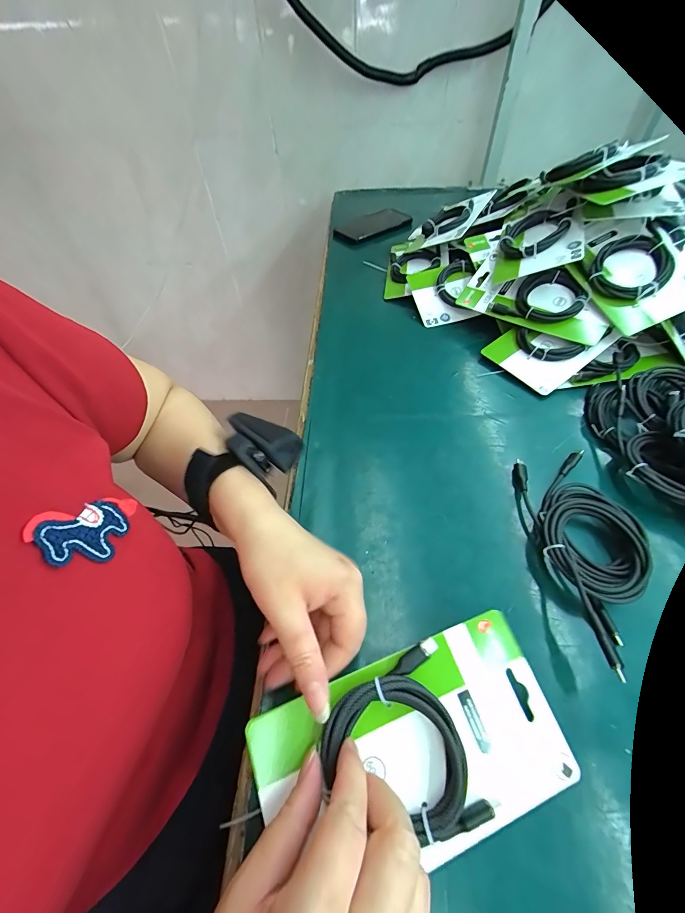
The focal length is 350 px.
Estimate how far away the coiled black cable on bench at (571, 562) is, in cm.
28.9
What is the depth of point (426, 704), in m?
0.191
